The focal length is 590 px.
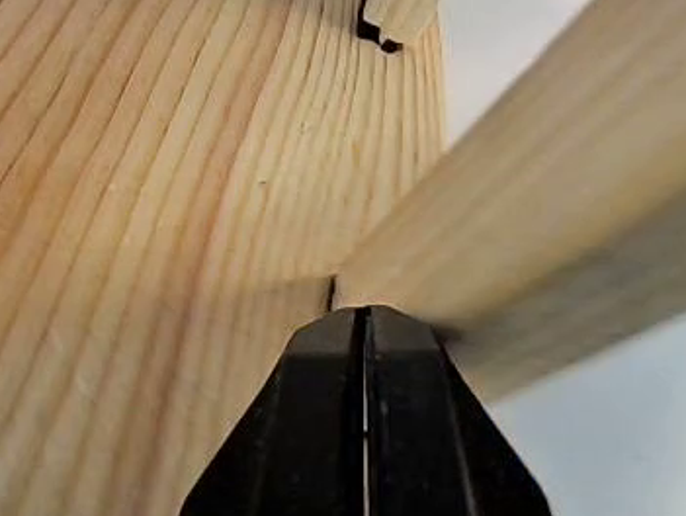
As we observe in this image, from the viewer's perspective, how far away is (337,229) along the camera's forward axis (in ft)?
0.48

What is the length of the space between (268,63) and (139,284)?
0.09m

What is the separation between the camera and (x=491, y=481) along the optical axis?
0.198 feet

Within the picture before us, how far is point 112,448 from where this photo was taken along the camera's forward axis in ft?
0.32

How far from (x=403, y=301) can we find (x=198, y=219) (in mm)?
57

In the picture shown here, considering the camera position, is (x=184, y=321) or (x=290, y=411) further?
(x=184, y=321)

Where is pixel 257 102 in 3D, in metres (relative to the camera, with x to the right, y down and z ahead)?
(-0.024, -0.043, 0.167)

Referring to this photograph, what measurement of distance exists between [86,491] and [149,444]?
0.037ft

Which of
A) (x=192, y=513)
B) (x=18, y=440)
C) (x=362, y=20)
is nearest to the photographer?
(x=192, y=513)

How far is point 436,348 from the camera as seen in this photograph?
0.239ft

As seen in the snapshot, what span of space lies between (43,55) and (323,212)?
0.267 feet

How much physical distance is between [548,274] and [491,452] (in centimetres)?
2.9

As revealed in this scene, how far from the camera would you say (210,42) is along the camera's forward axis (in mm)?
178

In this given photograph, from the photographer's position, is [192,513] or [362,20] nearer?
[192,513]

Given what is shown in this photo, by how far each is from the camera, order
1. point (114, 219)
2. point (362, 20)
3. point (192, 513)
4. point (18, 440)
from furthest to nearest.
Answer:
point (362, 20), point (114, 219), point (18, 440), point (192, 513)

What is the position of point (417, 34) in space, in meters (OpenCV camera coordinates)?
(0.026, -0.078, 0.211)

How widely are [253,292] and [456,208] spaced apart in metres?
0.05

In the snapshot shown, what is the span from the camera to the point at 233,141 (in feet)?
0.51

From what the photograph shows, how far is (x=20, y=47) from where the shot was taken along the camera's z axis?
15.3 cm

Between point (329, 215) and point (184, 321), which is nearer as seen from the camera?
point (184, 321)

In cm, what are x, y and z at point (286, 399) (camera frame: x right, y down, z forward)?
(-0.7, 1.7, 6.9)

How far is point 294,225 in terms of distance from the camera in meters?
0.14

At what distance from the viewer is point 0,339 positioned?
0.10 m
